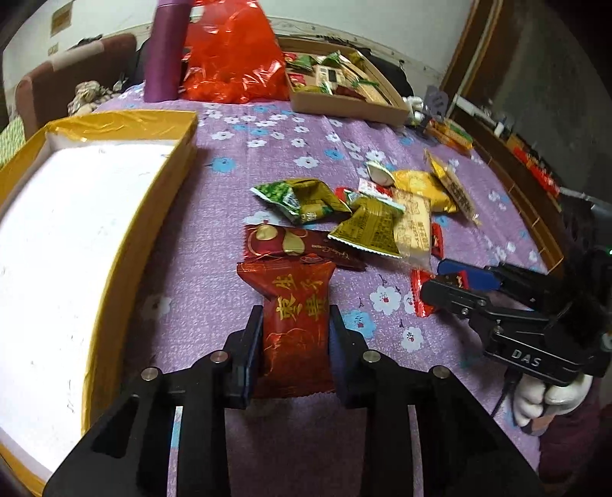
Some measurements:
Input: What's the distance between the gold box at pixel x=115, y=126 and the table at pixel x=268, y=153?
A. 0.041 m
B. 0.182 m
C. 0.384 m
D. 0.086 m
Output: B. 0.182 m
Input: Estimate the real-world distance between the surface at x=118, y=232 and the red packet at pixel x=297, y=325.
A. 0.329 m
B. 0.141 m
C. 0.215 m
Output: B. 0.141 m
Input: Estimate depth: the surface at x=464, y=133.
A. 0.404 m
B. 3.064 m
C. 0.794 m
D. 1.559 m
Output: A. 0.404 m
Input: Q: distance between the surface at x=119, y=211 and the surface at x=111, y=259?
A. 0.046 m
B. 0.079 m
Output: A. 0.046 m
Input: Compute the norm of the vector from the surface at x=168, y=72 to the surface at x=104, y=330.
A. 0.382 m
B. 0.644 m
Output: A. 0.382 m
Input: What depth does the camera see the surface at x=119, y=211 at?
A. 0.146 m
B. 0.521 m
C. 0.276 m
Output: A. 0.146 m
